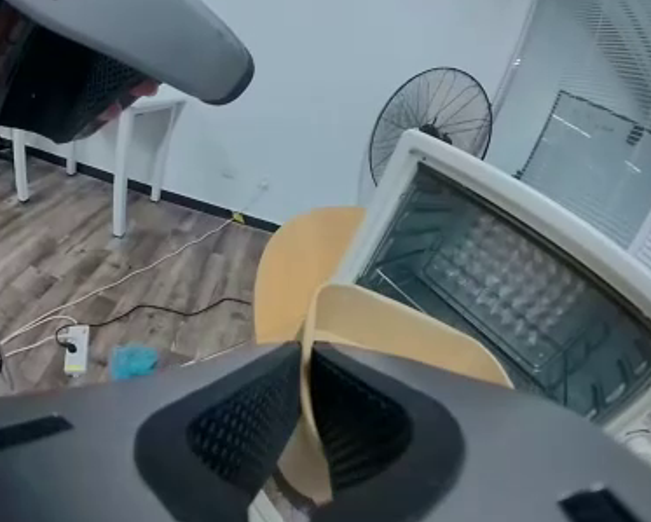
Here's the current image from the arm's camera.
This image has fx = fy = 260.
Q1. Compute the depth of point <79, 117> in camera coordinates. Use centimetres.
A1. roughly 7.8 cm

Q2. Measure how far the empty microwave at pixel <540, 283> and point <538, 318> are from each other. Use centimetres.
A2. roughly 6.0 cm

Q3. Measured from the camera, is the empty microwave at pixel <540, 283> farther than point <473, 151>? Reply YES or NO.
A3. NO

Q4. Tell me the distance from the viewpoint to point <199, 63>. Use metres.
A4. roughly 0.059 m

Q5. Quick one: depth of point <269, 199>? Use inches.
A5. roughly 69.7 in

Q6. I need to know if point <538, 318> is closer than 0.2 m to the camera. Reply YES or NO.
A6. NO

